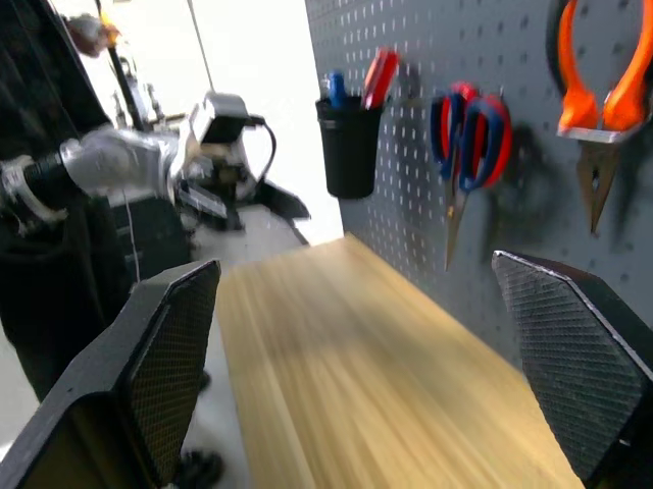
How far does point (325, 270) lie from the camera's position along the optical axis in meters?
0.684

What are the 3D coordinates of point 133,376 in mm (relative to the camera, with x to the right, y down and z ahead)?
(-28, 20, 60)

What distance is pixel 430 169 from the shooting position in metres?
0.464

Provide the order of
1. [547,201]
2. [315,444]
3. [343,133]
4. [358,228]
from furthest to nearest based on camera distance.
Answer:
[358,228], [343,133], [315,444], [547,201]

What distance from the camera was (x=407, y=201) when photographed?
0.542 m

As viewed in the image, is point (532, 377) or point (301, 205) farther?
point (301, 205)

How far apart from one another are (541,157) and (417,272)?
28.7 cm

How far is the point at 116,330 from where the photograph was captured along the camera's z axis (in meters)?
0.067

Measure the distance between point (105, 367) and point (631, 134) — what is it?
0.910 ft

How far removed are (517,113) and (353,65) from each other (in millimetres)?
316

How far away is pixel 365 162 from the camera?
46.9cm

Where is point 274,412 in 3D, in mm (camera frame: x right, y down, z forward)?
(-47, 178, 418)

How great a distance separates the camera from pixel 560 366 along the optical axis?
3.04 inches

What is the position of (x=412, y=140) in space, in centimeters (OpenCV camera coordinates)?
(10.9, -11.9, 47.5)

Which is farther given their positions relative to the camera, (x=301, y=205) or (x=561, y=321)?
(x=301, y=205)

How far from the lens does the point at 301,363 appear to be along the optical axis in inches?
18.94

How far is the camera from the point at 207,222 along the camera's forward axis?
1.322 ft

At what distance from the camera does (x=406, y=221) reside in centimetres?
56.6

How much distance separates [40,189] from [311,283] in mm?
382

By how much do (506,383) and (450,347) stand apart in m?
0.074

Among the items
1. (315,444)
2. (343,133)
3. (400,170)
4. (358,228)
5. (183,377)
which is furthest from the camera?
(358,228)

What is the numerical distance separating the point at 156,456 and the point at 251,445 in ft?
1.169

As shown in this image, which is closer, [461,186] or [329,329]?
[461,186]
